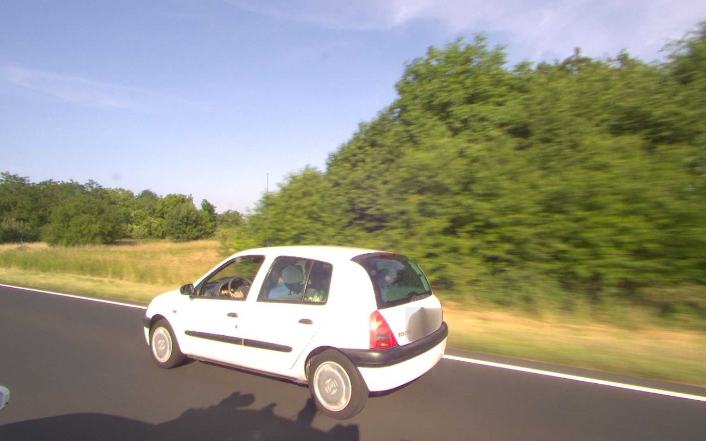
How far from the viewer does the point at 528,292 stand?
10163 millimetres

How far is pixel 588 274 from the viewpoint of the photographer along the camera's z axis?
363 inches

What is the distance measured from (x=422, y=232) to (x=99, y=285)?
415 inches

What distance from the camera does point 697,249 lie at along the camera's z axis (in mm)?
8423

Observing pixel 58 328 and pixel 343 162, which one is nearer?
pixel 58 328

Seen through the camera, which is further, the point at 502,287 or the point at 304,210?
the point at 304,210

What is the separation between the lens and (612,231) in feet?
29.2

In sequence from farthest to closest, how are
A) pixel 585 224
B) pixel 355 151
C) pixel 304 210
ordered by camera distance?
pixel 355 151 → pixel 304 210 → pixel 585 224

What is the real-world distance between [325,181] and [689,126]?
14279 mm

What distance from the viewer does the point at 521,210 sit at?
11487 mm

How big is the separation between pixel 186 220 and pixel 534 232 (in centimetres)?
5891

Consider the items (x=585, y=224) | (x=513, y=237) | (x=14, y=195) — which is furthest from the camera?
(x=14, y=195)

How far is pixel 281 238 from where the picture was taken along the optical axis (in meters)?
15.5

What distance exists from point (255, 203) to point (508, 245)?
10717 mm

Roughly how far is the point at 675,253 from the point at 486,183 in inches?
201

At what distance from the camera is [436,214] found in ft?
40.0

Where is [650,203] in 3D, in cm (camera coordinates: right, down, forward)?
(678, -37, 894)

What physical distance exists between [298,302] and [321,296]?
747 millimetres

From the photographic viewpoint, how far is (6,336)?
6186 mm

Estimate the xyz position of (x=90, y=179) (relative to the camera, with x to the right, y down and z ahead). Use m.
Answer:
(-51.77, -7.77, 79.51)

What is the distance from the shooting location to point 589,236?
908cm

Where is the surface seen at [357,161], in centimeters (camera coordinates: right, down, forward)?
(24, -296, 2087)

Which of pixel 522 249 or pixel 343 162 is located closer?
pixel 522 249
